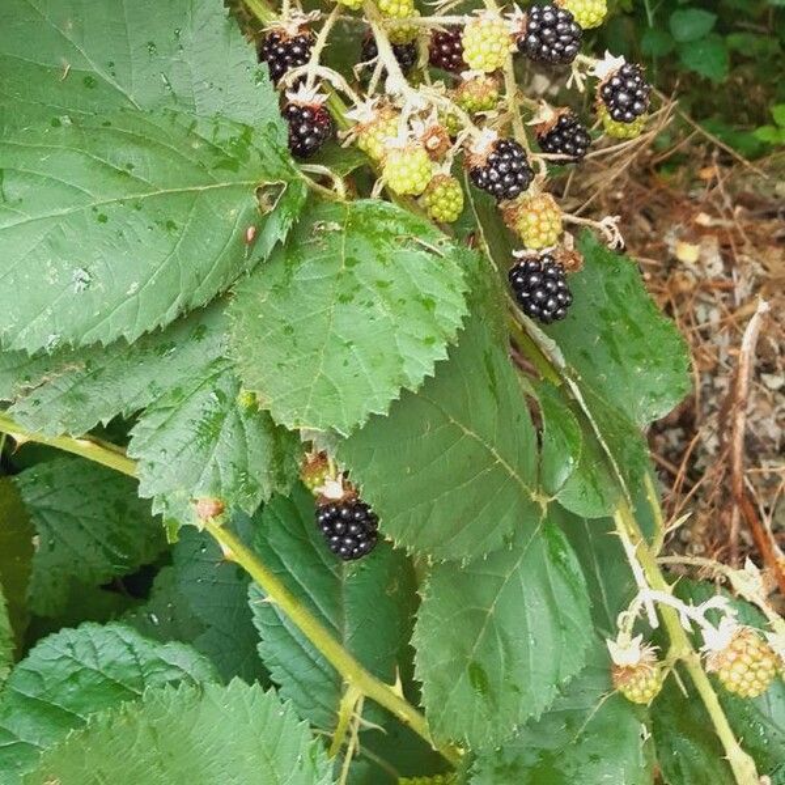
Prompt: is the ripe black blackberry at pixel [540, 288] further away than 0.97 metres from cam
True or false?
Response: False

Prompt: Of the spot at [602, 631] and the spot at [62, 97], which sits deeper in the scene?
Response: The spot at [602, 631]

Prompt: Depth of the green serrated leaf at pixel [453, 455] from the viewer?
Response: 0.428 metres

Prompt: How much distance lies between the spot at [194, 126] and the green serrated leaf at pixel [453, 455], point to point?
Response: 0.108 metres

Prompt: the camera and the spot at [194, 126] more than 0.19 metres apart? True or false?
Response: True

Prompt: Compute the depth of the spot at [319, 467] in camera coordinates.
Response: 0.449 metres

